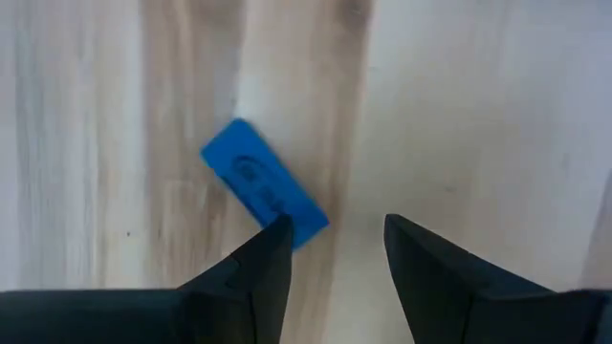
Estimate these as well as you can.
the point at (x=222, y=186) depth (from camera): 11.7cm
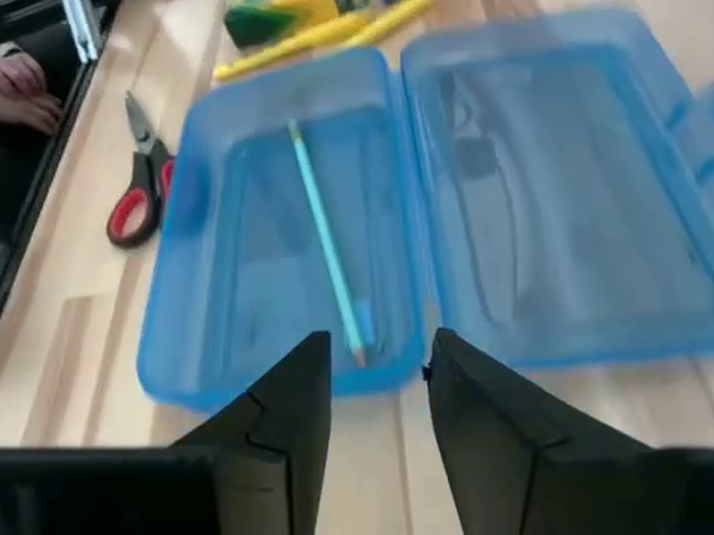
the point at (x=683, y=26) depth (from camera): 29.2cm
